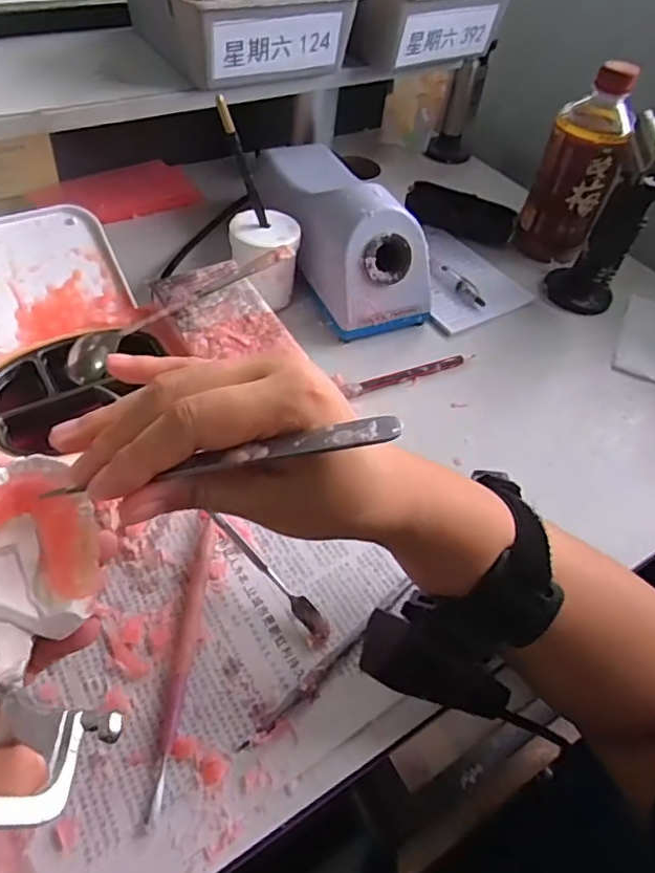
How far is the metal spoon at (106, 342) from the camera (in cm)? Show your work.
Opposite edges: (65, 371), (292, 256)
Physical span across the view ≈ 17.1 cm
Apparent span = √((292 - 65)² + (371 - 256)²) = 254 px
Focal length ≈ 590 px
Distance from the camera = focal length × physical span / apparent span = 590 × 17.1 / 254 = 39.7 cm
